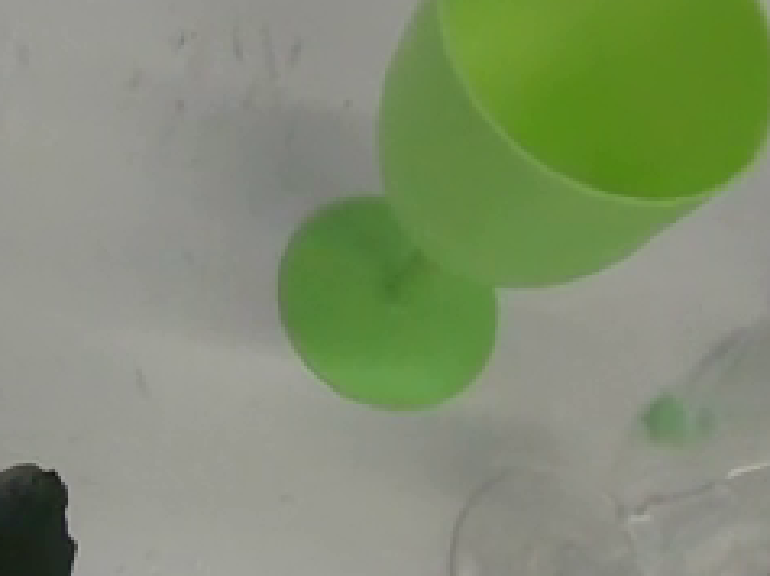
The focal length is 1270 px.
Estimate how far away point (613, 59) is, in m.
0.327
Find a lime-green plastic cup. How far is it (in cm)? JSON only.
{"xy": [577, 98], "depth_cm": 34.0}
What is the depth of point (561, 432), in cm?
42.6
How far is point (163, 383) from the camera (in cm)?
38.4
